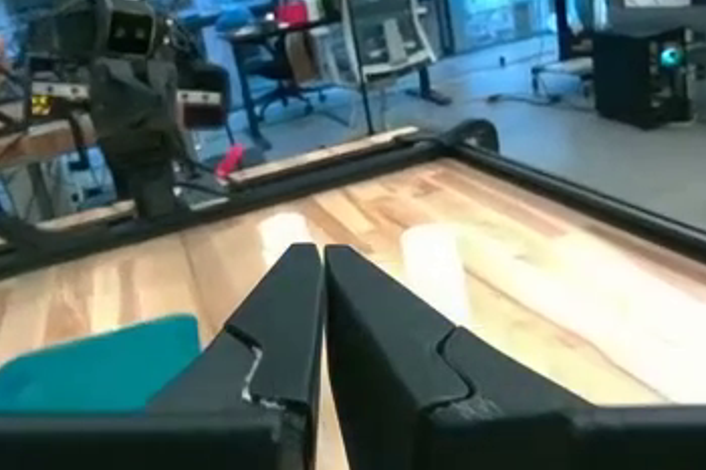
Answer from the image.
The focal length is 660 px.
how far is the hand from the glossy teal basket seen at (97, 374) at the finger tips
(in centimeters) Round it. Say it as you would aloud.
Thirty-four centimetres.

